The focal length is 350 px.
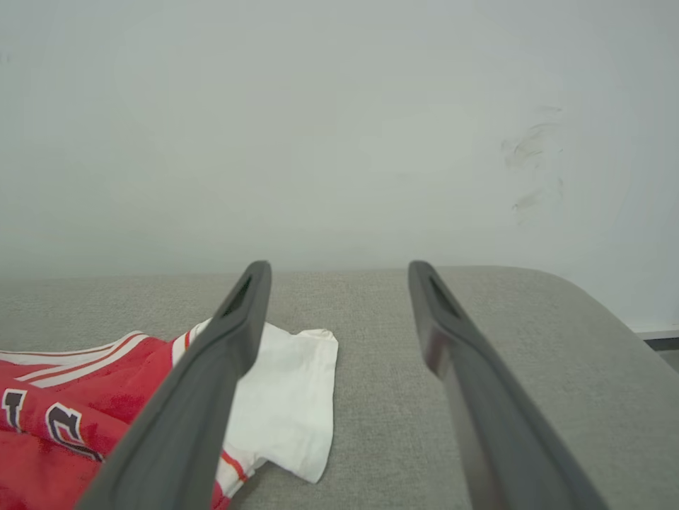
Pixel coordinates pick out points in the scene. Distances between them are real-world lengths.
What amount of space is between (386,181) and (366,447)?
0.39 m

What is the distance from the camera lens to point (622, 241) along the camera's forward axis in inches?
23.65

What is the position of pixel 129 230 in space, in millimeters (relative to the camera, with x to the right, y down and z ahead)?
(-335, -39, 540)

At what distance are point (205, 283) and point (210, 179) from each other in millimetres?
188

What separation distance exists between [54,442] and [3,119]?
0.50m

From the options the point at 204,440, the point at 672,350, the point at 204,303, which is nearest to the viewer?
the point at 204,440

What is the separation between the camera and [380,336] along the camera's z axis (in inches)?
12.27

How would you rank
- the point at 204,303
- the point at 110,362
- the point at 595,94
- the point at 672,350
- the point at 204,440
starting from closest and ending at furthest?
1. the point at 204,440
2. the point at 110,362
3. the point at 204,303
4. the point at 595,94
5. the point at 672,350

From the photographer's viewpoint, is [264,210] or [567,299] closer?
[567,299]

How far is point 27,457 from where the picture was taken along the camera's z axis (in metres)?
0.18

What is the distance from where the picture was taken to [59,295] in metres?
0.38

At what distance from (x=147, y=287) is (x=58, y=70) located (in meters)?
0.32

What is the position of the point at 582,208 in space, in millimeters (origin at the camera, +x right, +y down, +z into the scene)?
(400, -77, 565)

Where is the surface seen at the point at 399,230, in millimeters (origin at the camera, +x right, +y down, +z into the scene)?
(99, -41, 569)

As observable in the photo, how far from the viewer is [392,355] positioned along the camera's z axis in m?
0.29

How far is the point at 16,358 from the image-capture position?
0.27 metres

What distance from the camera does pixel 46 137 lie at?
466 millimetres

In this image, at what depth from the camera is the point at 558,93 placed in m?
0.48

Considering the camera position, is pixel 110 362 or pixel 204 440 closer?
pixel 204 440

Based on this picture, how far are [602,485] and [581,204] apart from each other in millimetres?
485

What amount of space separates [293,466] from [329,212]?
1.284 feet

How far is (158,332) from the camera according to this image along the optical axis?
0.31m

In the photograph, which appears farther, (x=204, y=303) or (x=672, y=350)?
(x=672, y=350)
